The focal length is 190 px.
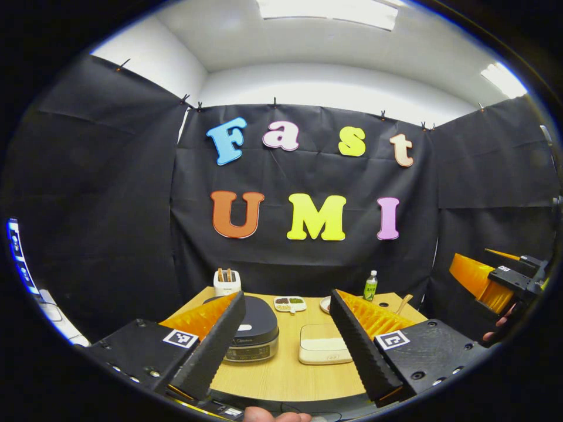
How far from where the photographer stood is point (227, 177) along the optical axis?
41.10 inches

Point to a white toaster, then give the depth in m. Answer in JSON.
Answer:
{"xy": [227, 282], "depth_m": 0.700}

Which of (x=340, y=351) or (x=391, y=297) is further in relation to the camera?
(x=391, y=297)

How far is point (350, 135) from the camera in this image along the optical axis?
1030 mm

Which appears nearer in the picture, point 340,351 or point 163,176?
point 340,351

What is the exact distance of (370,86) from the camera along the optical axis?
3.722ft

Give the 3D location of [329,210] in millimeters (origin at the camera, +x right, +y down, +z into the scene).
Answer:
(267, -2, 1023)

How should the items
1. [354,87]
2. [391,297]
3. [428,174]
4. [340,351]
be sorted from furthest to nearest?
1. [354,87]
2. [428,174]
3. [391,297]
4. [340,351]

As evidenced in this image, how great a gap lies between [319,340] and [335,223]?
2.322ft

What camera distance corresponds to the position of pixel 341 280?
98.6 cm

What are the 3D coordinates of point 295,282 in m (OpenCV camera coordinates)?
(0.077, 0.459, 0.992)

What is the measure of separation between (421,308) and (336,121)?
4.852ft

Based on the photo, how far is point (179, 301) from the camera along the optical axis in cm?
93.7

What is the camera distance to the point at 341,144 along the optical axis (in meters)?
1.026

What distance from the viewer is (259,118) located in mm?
1047

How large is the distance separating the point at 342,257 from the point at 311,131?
34.32 inches

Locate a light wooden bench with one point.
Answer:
(284, 370)

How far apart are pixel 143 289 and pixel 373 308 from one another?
109.7 cm

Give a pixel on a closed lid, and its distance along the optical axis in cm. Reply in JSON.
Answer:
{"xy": [255, 334], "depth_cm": 33.2}

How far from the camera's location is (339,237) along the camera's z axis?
1015 mm
